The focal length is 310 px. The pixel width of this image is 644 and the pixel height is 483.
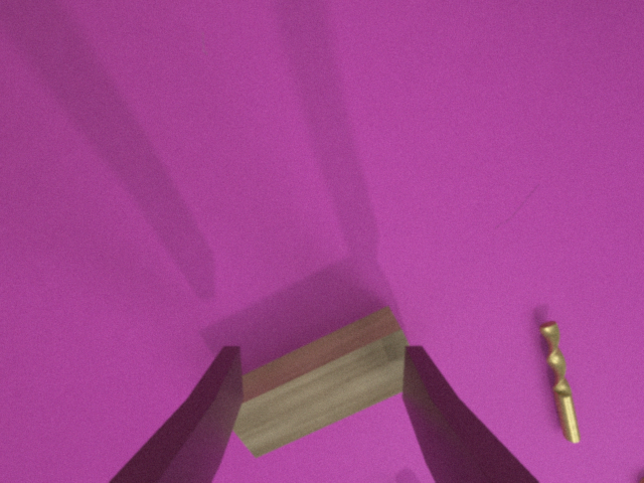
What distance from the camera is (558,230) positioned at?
5.26 inches

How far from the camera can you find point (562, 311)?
14.6 centimetres

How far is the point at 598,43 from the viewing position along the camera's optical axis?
0.368 feet

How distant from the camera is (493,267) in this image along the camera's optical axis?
0.137m

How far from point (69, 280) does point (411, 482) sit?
201mm

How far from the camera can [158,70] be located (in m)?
0.105

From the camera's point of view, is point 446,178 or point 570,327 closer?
point 446,178

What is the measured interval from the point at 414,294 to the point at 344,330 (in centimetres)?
3.5

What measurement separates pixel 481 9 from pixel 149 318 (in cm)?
17.4

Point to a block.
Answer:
(322, 382)

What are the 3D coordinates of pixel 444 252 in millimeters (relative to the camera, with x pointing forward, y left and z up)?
(133, -53, -5)

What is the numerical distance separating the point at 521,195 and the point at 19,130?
0.626ft

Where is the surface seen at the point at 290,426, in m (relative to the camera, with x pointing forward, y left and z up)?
(0.132, 0.014, -0.079)

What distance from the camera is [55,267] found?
12.3 centimetres

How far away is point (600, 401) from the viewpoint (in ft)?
0.542

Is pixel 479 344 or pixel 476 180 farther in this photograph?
pixel 479 344

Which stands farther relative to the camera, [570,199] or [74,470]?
[74,470]

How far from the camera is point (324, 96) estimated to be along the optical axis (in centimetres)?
11.1
